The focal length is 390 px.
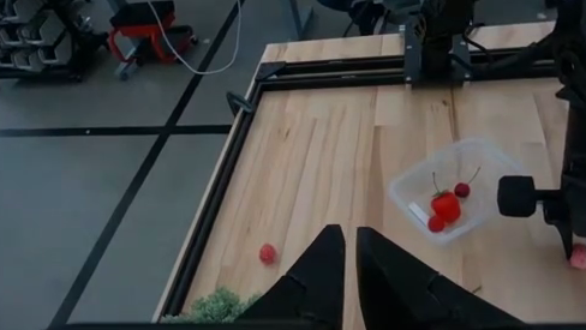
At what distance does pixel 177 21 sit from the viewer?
326.9 cm

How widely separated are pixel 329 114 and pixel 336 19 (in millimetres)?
2188

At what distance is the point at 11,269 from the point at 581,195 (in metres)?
2.209

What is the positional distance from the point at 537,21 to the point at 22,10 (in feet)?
10.645

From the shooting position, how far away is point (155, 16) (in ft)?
8.968

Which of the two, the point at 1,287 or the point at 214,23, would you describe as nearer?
the point at 1,287

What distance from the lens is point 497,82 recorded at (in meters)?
0.724

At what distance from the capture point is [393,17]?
2.078m

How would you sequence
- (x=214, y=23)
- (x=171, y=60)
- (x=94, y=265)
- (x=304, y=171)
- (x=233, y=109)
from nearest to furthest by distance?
(x=304, y=171) < (x=233, y=109) < (x=94, y=265) < (x=171, y=60) < (x=214, y=23)

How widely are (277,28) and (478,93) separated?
7.737 ft

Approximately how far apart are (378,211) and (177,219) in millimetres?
1420

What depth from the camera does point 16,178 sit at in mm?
2313

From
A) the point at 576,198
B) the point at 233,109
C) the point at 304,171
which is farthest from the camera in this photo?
the point at 233,109

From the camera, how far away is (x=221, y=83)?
8.332ft

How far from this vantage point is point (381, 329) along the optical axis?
7.8 centimetres

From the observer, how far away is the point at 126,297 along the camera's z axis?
1.596 metres

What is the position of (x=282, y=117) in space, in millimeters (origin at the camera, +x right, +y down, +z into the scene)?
(-20, -97, 801)

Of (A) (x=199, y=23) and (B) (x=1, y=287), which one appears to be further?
(A) (x=199, y=23)

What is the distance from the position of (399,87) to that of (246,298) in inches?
19.73

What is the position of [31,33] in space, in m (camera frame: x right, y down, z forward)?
(-1.784, -0.903, 2.770)

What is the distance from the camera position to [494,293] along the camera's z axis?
472 millimetres

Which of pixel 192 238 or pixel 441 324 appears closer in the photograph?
pixel 441 324

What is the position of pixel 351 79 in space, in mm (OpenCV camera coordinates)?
(123, -178, 814)
